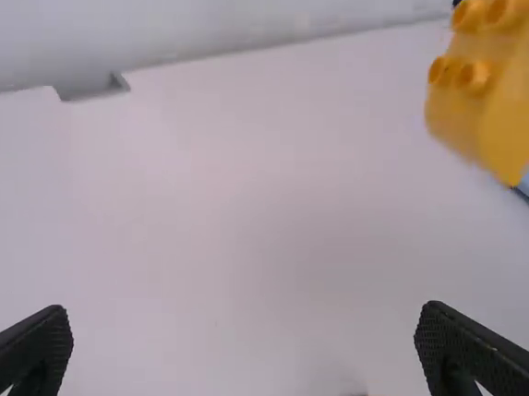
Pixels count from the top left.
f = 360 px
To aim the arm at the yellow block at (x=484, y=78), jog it 2.5 in to the right and 2.3 in up.
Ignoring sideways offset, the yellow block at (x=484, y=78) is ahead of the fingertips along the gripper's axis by 1.2 in.
